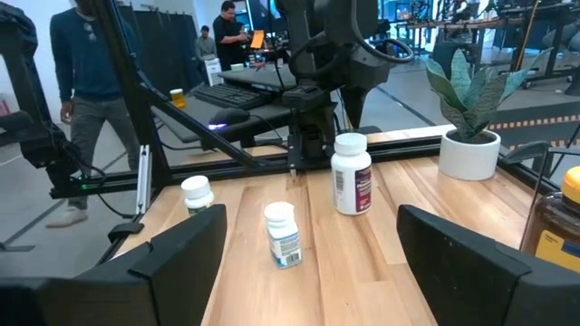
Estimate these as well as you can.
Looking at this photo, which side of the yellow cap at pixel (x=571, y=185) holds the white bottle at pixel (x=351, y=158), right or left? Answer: left
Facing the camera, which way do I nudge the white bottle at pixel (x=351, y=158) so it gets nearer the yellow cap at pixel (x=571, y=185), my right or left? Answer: left
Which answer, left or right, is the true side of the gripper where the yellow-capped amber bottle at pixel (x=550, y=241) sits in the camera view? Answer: right
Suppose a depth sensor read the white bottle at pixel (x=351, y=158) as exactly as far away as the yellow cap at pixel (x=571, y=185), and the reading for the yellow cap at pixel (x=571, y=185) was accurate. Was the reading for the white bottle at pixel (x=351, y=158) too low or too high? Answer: too low
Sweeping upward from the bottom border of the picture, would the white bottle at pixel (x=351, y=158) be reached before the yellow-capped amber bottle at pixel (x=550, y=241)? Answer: no
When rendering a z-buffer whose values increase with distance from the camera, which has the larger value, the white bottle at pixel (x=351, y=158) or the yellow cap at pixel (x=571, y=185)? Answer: the white bottle
